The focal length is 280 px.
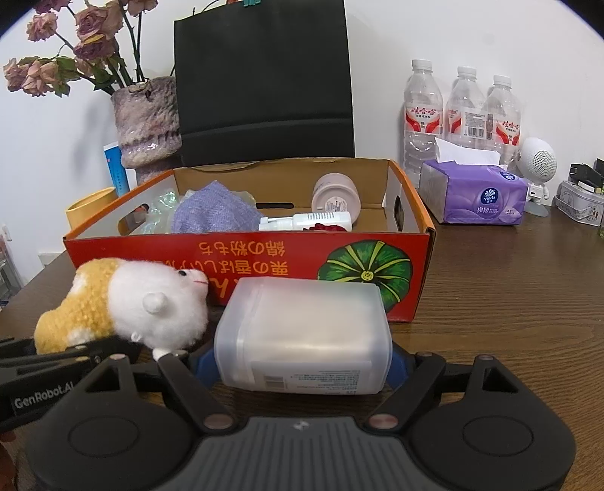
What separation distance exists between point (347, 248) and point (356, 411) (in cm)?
9.3

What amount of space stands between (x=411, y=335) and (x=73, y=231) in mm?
332

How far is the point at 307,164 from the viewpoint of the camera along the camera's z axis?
0.356m

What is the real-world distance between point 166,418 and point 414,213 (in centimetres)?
19.6

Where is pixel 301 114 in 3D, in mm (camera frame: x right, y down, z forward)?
(-1, -205, 322)

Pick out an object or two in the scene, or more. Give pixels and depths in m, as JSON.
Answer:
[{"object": "lilac cloth", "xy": [211, 212], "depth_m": 0.274}, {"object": "pale pink jar", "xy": [336, 195], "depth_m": 0.300}, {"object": "white tube", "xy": [310, 221], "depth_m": 0.283}, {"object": "barcode label", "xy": [275, 382], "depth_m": 0.112}, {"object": "purple tissue pack", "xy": [476, 193], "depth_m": 0.291}]

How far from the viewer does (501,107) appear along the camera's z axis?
0.999 ft

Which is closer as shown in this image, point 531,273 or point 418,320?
point 418,320

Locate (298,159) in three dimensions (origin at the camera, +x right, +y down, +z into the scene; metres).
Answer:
(-0.004, -0.151, 0.353)

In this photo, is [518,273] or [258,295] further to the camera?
[518,273]

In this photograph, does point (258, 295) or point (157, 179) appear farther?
point (157, 179)

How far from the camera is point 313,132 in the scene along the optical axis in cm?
33.3

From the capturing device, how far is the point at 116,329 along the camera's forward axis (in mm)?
148

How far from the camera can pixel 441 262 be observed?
25.3 centimetres

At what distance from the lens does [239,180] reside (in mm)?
386

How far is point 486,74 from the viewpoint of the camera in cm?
31.1

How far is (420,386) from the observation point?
71 mm

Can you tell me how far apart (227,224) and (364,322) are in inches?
7.66
